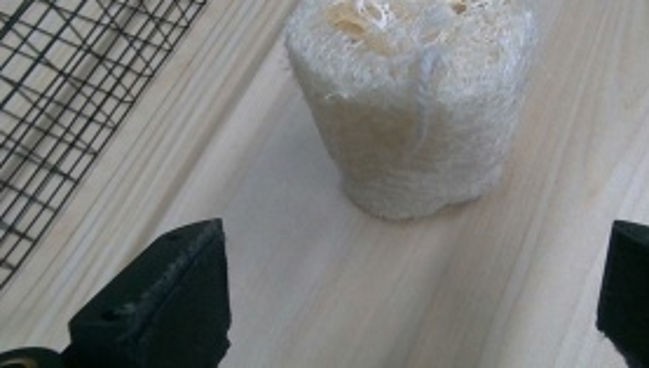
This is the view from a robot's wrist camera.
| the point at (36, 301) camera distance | 8 inches. |
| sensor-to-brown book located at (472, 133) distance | Not found. |
